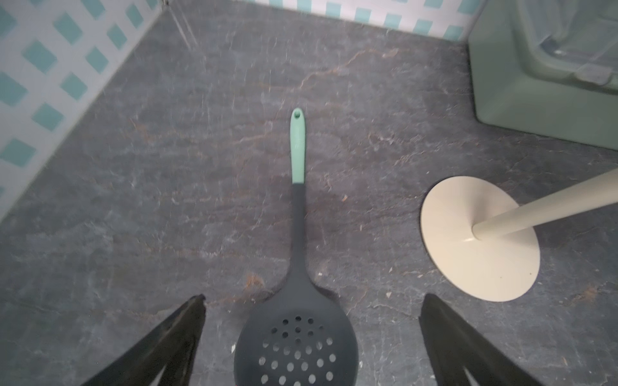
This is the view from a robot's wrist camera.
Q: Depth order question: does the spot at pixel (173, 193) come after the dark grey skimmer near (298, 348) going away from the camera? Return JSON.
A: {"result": true}
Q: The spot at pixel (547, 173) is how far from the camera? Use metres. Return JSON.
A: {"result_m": 0.302}
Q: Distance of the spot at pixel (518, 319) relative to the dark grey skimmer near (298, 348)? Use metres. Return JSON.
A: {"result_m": 0.238}
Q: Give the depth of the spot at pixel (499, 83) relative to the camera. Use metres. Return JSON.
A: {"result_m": 0.281}
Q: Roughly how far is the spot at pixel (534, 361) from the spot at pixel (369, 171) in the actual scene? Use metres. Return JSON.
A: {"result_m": 0.250}
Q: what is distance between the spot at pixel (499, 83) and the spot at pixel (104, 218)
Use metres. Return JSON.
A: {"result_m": 0.516}
